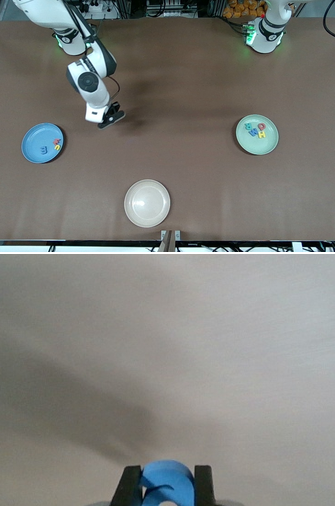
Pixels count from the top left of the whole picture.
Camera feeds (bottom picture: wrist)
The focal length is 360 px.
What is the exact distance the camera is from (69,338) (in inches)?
7.69

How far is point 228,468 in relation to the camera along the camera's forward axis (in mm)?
215

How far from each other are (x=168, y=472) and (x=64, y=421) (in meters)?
0.083

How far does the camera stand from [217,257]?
184mm

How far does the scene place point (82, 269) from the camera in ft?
0.610

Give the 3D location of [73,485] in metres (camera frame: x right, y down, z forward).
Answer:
(-0.055, 0.062, 0.218)

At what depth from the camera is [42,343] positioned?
0.644 ft

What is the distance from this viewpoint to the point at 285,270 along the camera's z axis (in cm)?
18.5

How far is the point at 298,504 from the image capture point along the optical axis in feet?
0.724

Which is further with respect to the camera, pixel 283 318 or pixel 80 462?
pixel 80 462

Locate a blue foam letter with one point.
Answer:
[168, 501]

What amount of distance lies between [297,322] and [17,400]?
16.2cm

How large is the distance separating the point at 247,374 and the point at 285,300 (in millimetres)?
46

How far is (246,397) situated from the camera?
20.4cm

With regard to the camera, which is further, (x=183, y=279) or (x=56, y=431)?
(x=56, y=431)

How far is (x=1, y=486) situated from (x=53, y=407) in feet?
0.191

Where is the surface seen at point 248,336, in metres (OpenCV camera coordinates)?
(0.046, -0.024, 0.194)
